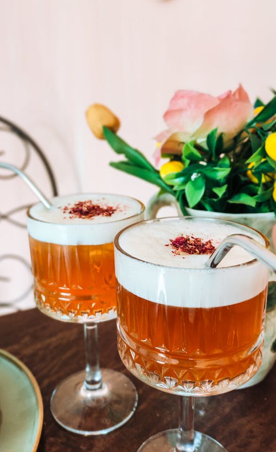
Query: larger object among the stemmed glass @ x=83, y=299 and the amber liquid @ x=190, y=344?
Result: When the stemmed glass @ x=83, y=299 is compared to the amber liquid @ x=190, y=344, the one with the greater longest dimension is the stemmed glass.
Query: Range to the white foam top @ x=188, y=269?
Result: The camera sees the white foam top @ x=188, y=269 at a depth of 35.7 cm.
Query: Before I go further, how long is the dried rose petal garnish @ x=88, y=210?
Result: In the real world, the longest dimension of the dried rose petal garnish @ x=88, y=210 is about 4.1 cm.
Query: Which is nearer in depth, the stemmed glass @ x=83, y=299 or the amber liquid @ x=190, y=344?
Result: In the comparison between the stemmed glass @ x=83, y=299 and the amber liquid @ x=190, y=344, the closer to the camera is the amber liquid.
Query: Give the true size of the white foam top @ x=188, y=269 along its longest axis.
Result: The longest measurement of the white foam top @ x=188, y=269 is around 8.9 cm.
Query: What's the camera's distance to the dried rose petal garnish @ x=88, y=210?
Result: The dried rose petal garnish @ x=88, y=210 is at a depth of 48.0 cm.
